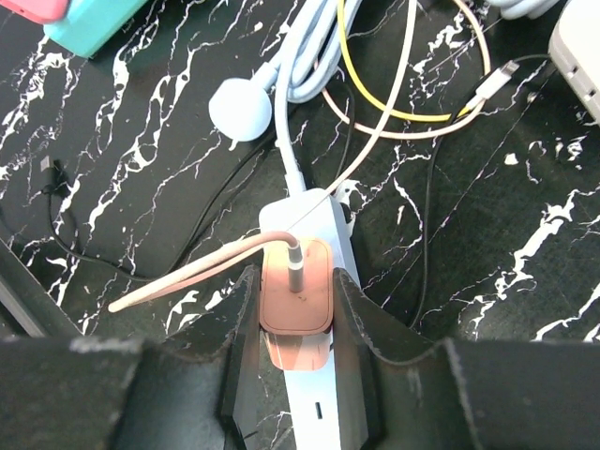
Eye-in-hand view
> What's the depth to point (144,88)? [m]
0.283 m
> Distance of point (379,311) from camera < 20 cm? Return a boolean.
true
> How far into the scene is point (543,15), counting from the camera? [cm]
20.1 cm
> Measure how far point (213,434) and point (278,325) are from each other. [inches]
2.4 in
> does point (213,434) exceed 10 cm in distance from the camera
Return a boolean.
false
